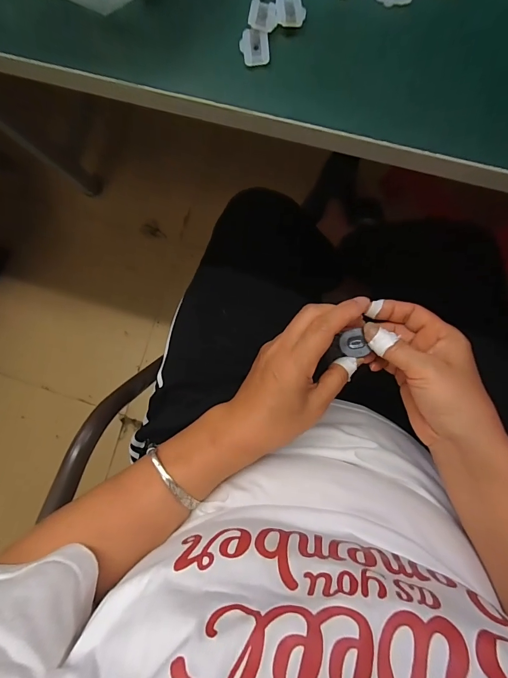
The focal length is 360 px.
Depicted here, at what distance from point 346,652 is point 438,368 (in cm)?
18.7

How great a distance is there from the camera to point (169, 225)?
3.257 feet

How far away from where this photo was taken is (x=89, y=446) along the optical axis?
0.378 metres

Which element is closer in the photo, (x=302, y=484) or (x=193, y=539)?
(x=193, y=539)

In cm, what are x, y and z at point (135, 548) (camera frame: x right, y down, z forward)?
(-8.8, 15.5, 26.6)

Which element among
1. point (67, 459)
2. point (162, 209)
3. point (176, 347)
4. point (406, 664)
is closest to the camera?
point (406, 664)

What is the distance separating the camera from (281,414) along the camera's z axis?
27.9 cm

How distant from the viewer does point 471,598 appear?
8.55 inches

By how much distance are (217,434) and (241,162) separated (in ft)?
2.725

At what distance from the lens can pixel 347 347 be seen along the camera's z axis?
1.024 feet

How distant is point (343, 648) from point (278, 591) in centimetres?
3.8

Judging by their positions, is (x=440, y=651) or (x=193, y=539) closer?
(x=440, y=651)

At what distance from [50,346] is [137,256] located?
36.5 centimetres

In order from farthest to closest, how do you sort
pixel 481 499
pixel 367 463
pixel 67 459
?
pixel 67 459 → pixel 367 463 → pixel 481 499

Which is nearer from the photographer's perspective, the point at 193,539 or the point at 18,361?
the point at 193,539

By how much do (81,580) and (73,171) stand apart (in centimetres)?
90.9

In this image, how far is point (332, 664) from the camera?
165 mm

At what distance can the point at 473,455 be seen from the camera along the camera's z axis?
0.863 feet

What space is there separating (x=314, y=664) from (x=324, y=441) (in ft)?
0.601

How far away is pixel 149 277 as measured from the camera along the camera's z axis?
3.312ft

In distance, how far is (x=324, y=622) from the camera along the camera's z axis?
0.175 m

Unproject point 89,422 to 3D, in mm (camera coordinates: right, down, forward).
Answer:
(-178, 90, 390)

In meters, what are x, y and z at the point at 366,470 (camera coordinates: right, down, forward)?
(0.099, 0.116, 0.315)
